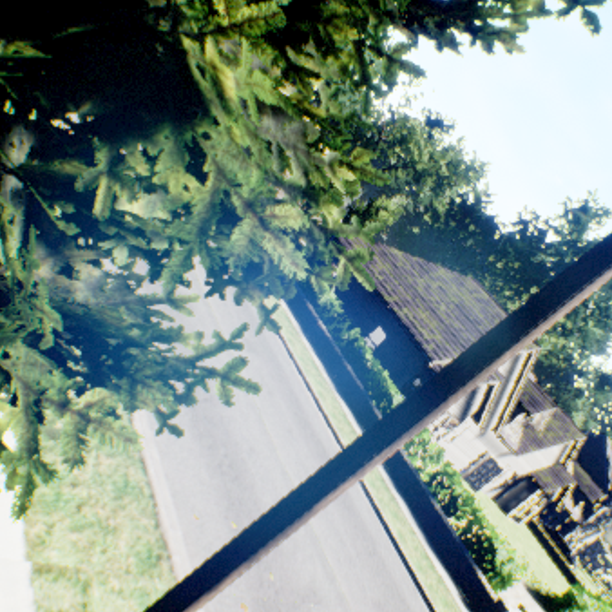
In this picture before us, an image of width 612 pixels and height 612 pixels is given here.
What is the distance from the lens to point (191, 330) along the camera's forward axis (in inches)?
542

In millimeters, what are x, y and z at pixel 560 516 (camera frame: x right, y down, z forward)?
(25085, 20788, 54115)

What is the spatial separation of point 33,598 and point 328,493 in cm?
347

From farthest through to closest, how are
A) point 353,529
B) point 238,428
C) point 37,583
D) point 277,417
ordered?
point 277,417, point 353,529, point 238,428, point 37,583

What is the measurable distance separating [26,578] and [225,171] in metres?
4.53

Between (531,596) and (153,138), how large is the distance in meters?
29.0

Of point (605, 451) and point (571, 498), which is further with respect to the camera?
point (605, 451)

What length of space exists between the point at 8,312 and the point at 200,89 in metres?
1.46

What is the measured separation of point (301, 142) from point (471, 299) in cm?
2664

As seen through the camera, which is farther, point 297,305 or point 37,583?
point 297,305

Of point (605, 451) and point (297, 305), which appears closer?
point (297, 305)

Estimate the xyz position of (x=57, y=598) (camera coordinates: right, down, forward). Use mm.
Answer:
(-2213, 2663, 5691)

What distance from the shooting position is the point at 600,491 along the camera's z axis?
165ft

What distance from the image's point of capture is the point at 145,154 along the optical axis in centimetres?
414

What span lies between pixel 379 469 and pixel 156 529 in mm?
12107

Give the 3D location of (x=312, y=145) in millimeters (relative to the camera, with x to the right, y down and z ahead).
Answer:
(65, -1128, 4107)

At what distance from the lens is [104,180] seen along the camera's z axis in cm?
313

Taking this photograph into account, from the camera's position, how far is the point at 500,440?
106 feet

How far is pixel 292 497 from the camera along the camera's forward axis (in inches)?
144

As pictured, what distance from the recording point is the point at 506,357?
11.1 feet

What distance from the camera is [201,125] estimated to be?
3.19 metres

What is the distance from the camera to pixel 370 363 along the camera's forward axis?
75.4 ft

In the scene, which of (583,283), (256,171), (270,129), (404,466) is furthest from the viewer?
(404,466)
